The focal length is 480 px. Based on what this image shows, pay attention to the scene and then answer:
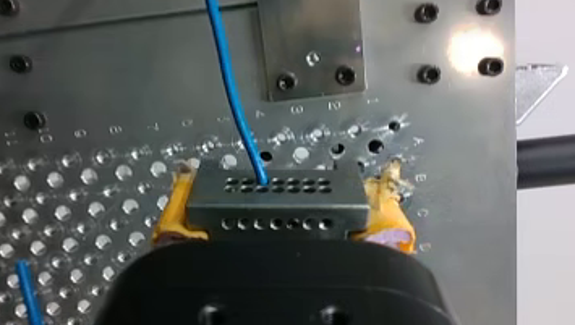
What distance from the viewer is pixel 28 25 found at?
0.836ft

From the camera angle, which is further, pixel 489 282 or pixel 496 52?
pixel 489 282

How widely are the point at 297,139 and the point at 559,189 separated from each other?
174mm

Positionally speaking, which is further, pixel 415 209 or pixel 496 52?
pixel 415 209

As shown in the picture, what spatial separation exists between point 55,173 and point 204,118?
3.64 inches

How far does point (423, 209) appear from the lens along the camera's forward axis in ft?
0.884

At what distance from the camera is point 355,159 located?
0.265 m

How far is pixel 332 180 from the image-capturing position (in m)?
0.127

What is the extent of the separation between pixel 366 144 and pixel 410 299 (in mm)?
189

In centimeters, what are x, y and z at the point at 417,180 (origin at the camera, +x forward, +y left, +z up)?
(26.6, -7.0, -1.0)

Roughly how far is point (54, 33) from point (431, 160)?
0.697ft

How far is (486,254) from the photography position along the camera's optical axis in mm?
274

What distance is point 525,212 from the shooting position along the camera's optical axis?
0.313m

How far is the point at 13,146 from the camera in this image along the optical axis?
271mm

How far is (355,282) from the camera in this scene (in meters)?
0.080

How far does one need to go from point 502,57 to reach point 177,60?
0.549ft

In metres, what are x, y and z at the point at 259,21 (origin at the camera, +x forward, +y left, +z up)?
(0.248, 0.014, 0.072)

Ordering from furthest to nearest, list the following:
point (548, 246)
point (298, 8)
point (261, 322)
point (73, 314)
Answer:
point (548, 246), point (73, 314), point (298, 8), point (261, 322)

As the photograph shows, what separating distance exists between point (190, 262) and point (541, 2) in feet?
0.867

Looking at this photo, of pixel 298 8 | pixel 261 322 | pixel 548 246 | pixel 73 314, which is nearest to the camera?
pixel 261 322

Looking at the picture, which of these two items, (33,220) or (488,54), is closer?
(488,54)

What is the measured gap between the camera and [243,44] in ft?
0.829

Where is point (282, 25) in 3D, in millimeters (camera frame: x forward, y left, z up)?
(246, 2, 70)
